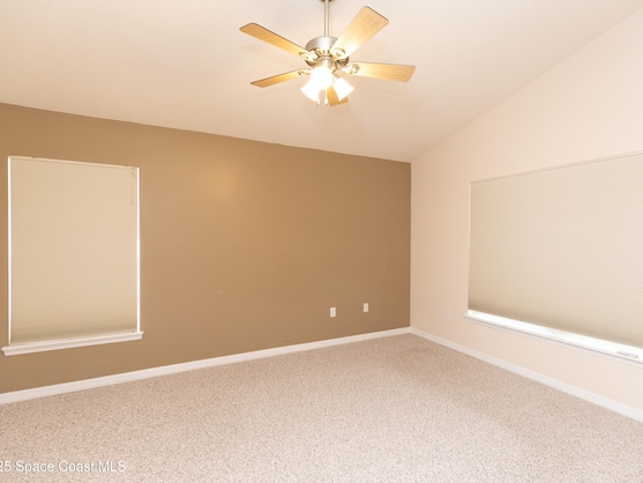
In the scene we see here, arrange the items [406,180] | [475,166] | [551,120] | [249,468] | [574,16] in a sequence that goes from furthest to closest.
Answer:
[406,180]
[475,166]
[551,120]
[574,16]
[249,468]

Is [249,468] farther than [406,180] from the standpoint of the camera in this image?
No

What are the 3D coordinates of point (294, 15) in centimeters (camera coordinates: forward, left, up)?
(225, 18, 153)

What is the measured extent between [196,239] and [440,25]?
9.76 ft

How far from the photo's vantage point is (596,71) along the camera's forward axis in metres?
2.69

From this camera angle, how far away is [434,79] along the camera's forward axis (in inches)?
118

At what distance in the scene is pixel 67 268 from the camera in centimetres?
313

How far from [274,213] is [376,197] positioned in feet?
4.95

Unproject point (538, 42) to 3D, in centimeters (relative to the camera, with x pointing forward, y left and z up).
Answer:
(268, -183, 168)

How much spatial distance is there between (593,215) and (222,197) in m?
3.60

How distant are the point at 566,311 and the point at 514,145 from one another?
1.73 metres

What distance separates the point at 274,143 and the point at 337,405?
9.48ft

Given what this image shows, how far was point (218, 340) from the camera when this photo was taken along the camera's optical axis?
3.71m

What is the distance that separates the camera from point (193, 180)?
3572mm

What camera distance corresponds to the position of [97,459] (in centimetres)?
217

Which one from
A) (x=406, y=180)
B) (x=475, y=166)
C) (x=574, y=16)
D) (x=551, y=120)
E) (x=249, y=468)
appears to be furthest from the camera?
(x=406, y=180)

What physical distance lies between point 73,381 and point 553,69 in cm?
531

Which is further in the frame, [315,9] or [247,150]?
[247,150]

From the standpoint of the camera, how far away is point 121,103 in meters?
3.03

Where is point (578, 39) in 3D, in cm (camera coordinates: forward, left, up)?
(269, -219, 171)

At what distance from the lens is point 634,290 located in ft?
8.15

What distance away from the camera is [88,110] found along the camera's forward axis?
309 centimetres

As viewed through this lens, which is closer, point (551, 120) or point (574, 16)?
point (574, 16)
